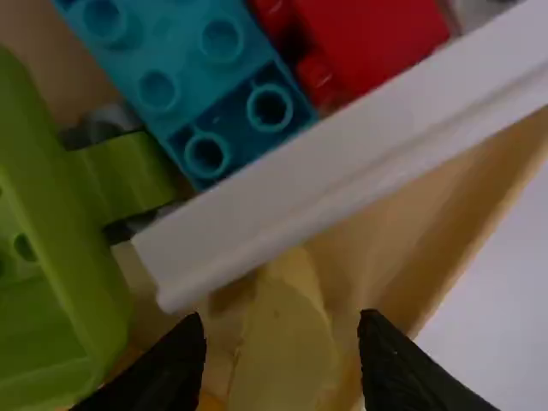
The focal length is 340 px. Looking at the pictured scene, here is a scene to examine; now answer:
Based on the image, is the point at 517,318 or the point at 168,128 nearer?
the point at 168,128

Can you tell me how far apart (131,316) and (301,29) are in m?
0.07

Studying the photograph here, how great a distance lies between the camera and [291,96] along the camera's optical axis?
68 mm

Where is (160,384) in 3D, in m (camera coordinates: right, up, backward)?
(-0.023, -0.033, -0.062)

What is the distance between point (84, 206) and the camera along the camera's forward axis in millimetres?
63

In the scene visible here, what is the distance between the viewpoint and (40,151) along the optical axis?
0.05m

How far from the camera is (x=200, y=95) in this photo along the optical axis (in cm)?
6.8

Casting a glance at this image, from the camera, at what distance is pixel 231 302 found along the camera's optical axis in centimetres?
10.5

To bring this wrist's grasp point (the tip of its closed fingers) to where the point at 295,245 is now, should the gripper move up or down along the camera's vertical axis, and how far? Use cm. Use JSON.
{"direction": "up", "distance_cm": 2.8}

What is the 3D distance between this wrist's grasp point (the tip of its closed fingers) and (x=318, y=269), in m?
0.02

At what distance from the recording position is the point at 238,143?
7.1cm

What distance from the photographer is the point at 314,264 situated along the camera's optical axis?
0.10 m

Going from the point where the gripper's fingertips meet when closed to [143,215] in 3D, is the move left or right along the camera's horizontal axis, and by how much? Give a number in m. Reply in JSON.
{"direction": "left", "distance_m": 0.030}

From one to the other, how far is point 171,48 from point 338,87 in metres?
0.03

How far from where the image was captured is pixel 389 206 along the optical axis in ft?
0.32

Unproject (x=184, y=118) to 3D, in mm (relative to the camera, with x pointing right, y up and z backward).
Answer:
(-20, 18, -68)

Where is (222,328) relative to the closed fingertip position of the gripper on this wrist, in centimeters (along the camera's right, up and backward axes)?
(-1.9, -0.4, -1.2)

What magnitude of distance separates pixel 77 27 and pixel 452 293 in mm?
120

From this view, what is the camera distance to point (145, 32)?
0.07 m

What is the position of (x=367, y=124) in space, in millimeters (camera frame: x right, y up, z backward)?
(14, 13, -53)

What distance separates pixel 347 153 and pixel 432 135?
0.01 metres

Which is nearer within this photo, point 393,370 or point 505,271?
point 393,370

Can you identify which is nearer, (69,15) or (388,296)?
(69,15)

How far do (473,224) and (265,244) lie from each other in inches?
2.61

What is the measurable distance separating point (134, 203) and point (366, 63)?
0.05 m
